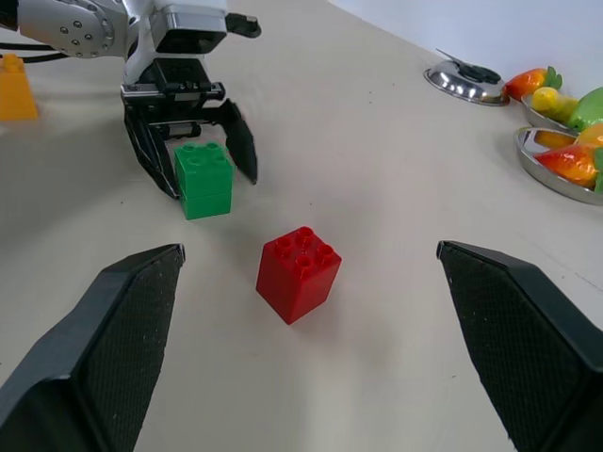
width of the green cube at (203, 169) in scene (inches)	1.4
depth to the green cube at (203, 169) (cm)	23.3
